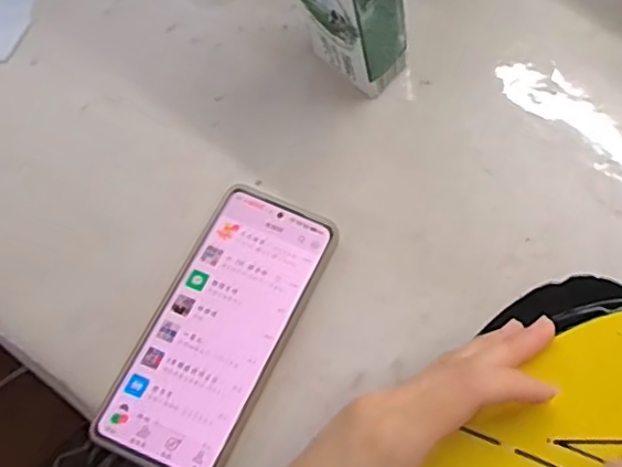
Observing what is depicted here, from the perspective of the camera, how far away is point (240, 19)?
0.48 metres

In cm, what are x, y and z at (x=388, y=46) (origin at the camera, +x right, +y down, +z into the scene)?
(5.1, -11.7, 40.4)

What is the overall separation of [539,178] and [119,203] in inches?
10.58

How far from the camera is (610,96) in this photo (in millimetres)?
405

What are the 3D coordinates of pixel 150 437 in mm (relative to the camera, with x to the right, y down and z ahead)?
(-81, 112, 401)

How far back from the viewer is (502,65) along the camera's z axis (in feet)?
1.40

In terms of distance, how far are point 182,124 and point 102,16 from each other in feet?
0.33

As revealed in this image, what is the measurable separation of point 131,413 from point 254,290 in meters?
0.09

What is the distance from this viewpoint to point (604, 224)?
1.265 ft

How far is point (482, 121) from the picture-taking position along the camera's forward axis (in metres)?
0.42

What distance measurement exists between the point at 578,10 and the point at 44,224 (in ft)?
1.25

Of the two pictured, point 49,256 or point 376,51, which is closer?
point 376,51

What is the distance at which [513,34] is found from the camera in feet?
1.42

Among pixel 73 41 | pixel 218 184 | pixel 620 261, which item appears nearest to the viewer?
pixel 620 261

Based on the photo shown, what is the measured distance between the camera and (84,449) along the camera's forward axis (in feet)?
2.14

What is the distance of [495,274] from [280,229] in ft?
0.45

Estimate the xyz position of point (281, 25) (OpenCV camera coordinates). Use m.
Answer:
(-0.015, -0.146, 0.473)

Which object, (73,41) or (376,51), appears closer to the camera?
(376,51)

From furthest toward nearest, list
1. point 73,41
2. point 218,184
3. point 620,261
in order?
1. point 73,41
2. point 218,184
3. point 620,261

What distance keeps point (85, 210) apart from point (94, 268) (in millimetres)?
39

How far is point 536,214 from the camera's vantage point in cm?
39.8

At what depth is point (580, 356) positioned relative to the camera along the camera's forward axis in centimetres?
26.1
